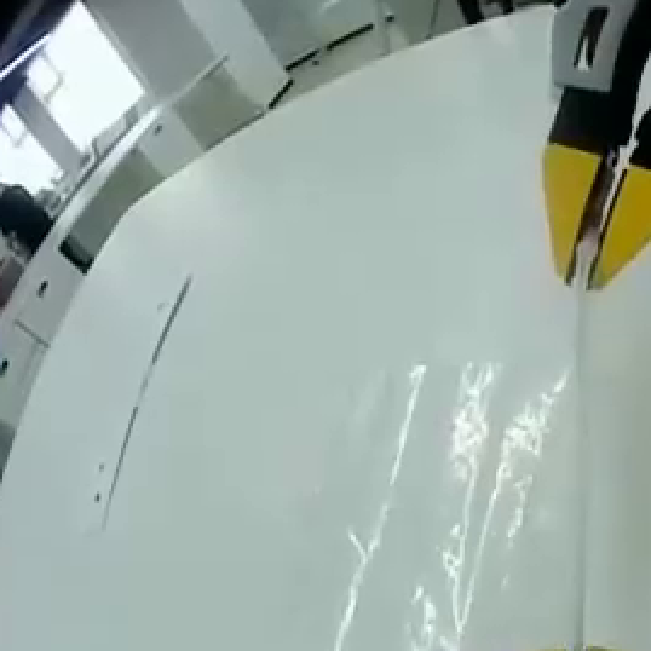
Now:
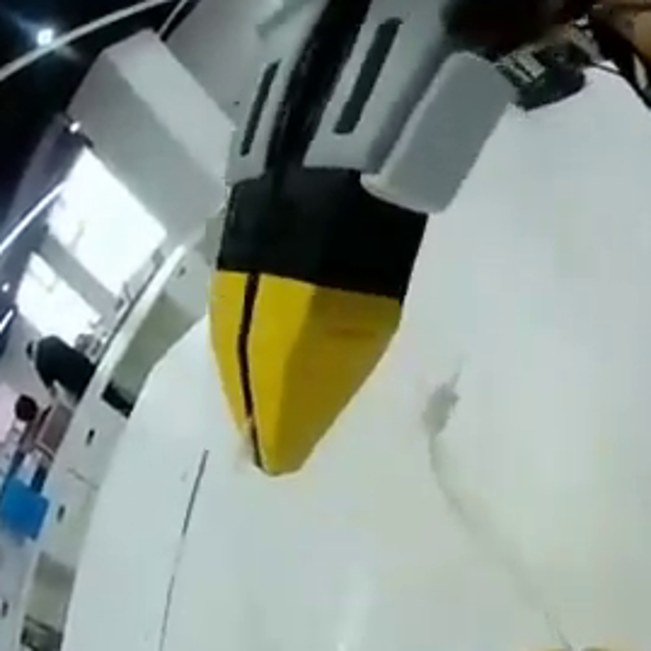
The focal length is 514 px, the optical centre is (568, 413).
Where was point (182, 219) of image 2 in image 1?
[165, 79]
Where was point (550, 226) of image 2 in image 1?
hidden
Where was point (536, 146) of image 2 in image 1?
hidden
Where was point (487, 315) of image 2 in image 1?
[515, 178]
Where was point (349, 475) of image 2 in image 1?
[356, 303]
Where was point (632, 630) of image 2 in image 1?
[641, 450]
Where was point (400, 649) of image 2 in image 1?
[400, 462]
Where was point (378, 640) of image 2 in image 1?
[376, 454]
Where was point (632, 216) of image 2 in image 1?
out of view
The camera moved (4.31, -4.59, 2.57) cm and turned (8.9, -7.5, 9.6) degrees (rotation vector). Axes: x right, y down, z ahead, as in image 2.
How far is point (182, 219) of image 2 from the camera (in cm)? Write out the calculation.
Same point in image 1: (165, 79)
Lens distortion: too large to triangulate
Depth by eye ~ 319.4 cm
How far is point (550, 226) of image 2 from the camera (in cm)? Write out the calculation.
Same point in image 1: hidden, so can't triangulate
Depth by eye ~ 39.8 cm
